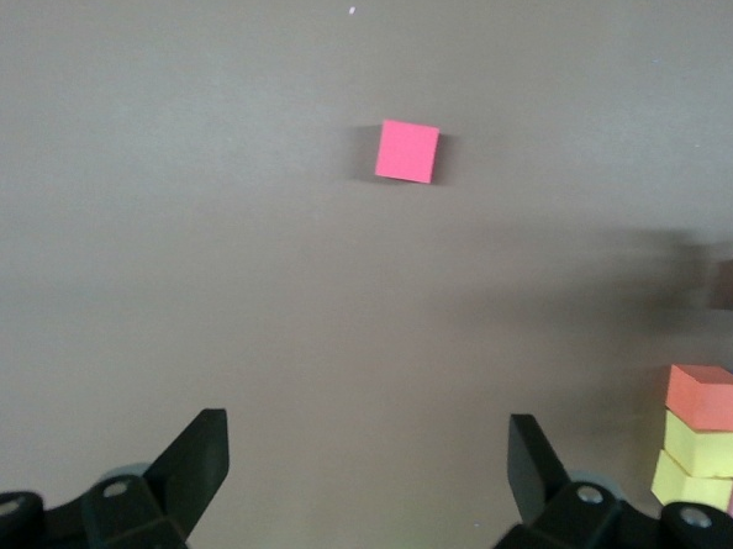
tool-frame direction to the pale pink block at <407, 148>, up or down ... up
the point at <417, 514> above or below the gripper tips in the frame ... below
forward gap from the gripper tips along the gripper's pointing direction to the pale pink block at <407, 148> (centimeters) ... 36.6
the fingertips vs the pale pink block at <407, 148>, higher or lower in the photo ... lower
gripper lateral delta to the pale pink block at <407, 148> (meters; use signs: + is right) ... 0.019
